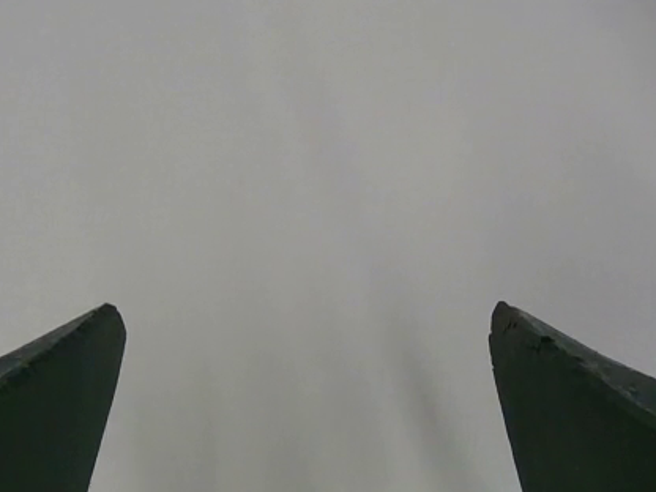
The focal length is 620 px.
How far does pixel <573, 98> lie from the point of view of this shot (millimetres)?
Roughly 336 millimetres from the viewpoint.
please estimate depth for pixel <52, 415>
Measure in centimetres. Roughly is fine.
I'd say 11 centimetres.
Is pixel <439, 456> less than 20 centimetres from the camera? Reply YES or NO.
NO
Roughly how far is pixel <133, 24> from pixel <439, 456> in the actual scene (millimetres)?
351 millimetres or so.
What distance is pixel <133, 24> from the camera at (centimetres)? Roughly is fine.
Roughly 43 centimetres from the viewpoint.
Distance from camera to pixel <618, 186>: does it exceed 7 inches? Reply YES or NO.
YES
